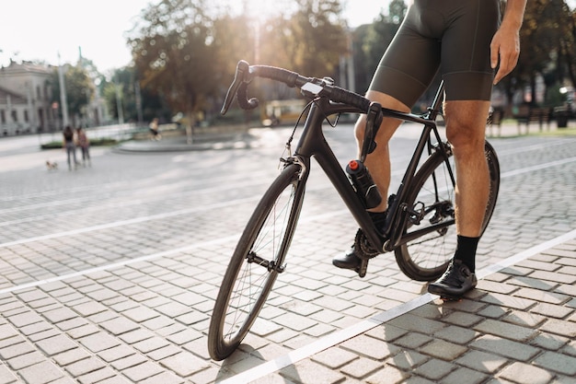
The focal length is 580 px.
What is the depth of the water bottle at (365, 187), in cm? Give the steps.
Opposite edges: (351, 160), (375, 207)
Physical size ~ 26.9 cm
Size in the image = sqrt((375 - 351)**2 + (207 - 160)**2) = 53 px
Depth = focal length * physical size / size in the image = 580 * 26.9 / 53 = 294.4 cm
